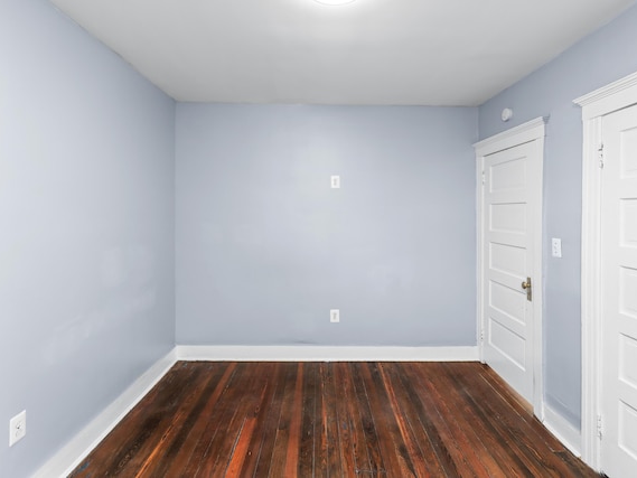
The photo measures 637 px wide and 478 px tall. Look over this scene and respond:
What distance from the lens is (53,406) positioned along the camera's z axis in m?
2.00

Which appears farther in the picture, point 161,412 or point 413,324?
point 413,324

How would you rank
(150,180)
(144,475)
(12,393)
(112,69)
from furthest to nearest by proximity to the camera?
(150,180)
(112,69)
(144,475)
(12,393)

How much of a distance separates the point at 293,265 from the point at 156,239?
48.7 inches

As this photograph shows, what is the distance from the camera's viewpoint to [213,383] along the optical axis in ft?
10.4

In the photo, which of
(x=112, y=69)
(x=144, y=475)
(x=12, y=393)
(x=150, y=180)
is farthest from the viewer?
(x=150, y=180)

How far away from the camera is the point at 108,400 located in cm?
251

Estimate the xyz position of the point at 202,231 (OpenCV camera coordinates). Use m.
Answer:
(-1.11, -0.07, 3.64)

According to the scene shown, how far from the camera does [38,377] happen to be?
1891mm

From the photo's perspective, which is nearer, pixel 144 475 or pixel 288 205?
pixel 144 475

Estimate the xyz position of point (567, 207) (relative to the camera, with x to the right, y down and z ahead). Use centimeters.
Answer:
(153, -19, 228)

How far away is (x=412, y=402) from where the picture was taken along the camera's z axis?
9.22 feet

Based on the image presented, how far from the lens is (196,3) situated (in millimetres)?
1890

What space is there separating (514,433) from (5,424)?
2761mm

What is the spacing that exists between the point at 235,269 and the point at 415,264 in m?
1.74

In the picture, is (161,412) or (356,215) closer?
(161,412)

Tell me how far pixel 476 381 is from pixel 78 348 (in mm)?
2934

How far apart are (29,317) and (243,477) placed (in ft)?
4.37

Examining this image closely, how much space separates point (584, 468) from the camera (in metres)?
2.06

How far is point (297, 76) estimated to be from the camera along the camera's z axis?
286 cm

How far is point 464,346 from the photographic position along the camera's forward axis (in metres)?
3.63

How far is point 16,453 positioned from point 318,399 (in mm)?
1783

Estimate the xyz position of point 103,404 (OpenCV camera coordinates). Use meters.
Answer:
(-1.37, 1.06, 2.45)
